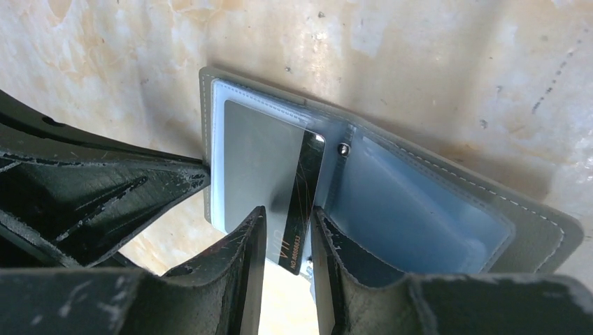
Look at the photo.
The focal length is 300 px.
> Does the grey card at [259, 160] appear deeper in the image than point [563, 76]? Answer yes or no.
Yes.
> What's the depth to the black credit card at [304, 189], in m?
I'd say 0.136 metres.
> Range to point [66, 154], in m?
Estimated at 0.133 metres.
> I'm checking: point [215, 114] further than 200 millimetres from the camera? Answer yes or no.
No.
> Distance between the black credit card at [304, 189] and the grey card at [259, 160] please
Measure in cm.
The distance is about 2.7 centimetres.
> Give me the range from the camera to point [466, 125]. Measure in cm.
It's about 10.4 centimetres away.
